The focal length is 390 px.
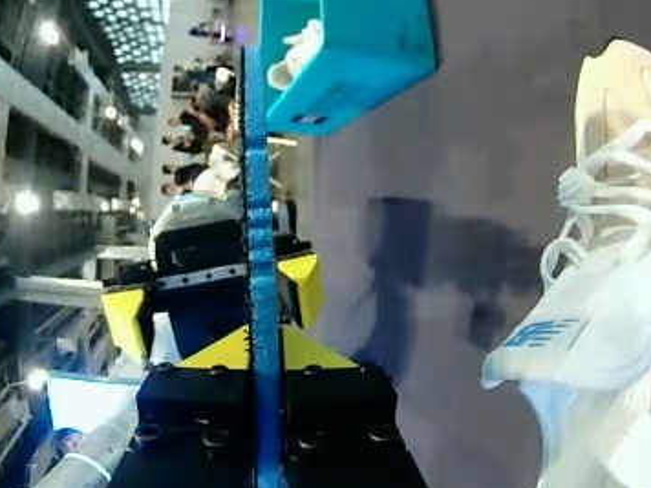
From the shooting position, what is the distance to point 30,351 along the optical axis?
5.681 m

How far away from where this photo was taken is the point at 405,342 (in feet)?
1.552

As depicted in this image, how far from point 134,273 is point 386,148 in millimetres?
385

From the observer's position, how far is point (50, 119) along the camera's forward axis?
576.2 centimetres

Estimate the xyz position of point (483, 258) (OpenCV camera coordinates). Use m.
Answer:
(0.149, 0.018, 0.343)

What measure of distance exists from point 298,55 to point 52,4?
825.8 centimetres

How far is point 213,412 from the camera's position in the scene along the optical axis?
0.075 meters

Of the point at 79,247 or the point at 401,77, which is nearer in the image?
the point at 401,77

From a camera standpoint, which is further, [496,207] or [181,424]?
[496,207]

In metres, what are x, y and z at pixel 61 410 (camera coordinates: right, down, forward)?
(-1.403, 1.008, 1.637)

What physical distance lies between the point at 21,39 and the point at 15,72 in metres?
0.673

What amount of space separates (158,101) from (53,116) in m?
2.219

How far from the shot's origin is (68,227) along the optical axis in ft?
21.688

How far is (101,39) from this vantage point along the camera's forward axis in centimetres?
615.8

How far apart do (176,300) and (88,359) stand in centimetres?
805.4

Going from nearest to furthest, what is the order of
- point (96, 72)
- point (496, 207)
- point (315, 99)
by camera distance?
1. point (496, 207)
2. point (315, 99)
3. point (96, 72)

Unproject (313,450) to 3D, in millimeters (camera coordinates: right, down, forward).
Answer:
(-1, 45, 75)

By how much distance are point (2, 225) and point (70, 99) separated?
3.167m

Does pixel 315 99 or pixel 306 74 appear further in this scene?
pixel 315 99

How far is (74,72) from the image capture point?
6175 millimetres

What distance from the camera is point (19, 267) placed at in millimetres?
5444

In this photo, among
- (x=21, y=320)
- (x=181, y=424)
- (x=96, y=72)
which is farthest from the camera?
(x=96, y=72)

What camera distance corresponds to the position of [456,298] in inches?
14.96
